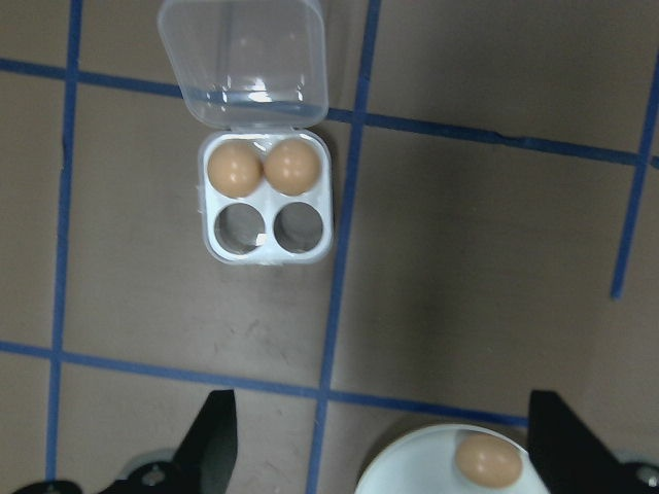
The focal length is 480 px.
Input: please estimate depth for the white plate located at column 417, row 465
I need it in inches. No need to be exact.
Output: The depth is 17 in.
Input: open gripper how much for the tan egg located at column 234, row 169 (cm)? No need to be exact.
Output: It measures about 4 cm.
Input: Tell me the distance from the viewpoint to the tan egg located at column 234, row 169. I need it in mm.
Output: The tan egg located at column 234, row 169 sits about 343 mm away.
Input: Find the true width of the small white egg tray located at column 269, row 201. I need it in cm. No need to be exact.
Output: My estimate is 10 cm.
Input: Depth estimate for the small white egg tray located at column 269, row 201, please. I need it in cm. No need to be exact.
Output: The camera is 37 cm from the small white egg tray located at column 269, row 201.
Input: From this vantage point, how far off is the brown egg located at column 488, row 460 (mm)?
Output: Around 391 mm.
